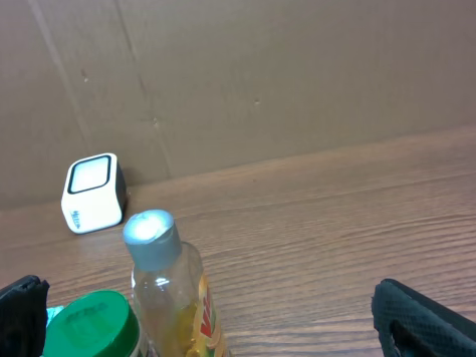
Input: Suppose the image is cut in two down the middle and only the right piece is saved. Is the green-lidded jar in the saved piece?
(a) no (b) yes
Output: a
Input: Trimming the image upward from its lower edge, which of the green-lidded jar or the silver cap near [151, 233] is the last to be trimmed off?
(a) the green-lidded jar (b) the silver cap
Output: b
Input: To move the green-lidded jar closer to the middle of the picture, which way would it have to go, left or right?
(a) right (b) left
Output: a
